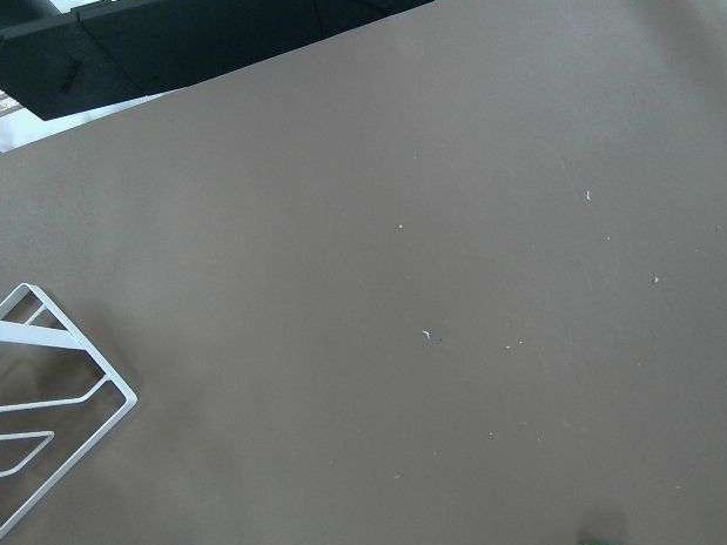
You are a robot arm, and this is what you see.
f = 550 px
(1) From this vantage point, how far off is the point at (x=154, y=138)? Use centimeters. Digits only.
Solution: 45.9
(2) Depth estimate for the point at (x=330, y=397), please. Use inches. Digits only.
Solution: 16.0
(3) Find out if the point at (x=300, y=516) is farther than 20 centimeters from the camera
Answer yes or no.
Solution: yes
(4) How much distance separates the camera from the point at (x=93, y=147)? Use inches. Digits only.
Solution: 18.2
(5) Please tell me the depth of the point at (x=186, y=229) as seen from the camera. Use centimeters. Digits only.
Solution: 44.1
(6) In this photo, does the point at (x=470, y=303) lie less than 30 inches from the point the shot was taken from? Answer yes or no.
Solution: yes
